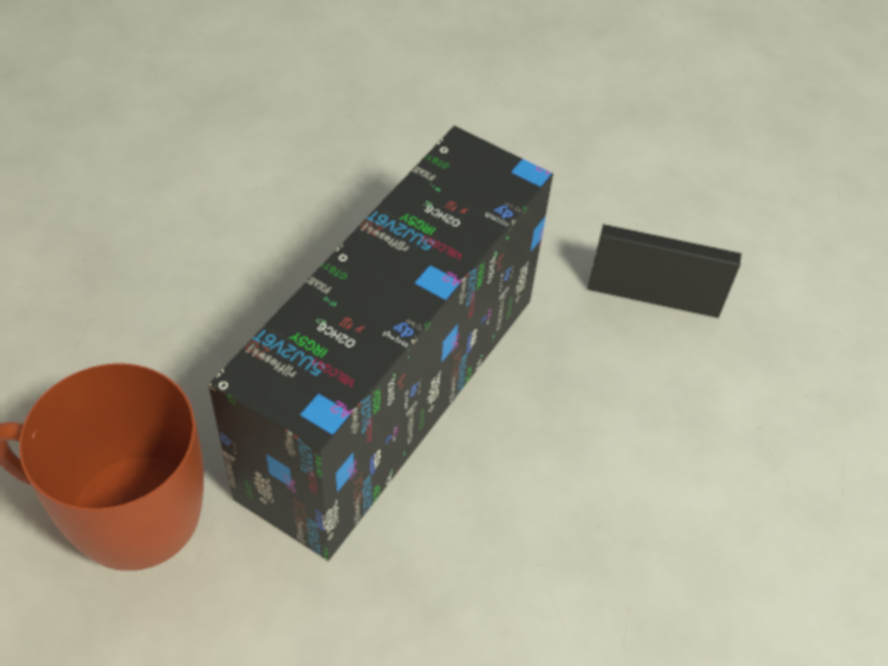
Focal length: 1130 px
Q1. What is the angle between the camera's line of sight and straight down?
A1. About 36°.

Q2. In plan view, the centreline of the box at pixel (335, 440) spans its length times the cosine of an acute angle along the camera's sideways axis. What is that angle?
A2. About 57°.

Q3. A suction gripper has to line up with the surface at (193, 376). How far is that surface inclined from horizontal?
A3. About 0°.

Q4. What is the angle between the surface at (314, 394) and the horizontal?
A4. About 0°.

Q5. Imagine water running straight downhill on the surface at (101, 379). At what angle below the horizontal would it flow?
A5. About 90°.

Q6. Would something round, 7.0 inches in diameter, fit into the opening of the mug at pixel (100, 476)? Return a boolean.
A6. False

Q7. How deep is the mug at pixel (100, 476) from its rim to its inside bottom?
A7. About 3.4 inches.

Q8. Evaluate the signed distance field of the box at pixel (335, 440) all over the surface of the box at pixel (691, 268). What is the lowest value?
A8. About 1.6 inches.

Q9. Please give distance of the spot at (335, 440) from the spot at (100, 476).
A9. About 7.4 inches.

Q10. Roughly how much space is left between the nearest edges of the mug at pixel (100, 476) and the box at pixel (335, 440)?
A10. About 0.4 inches.

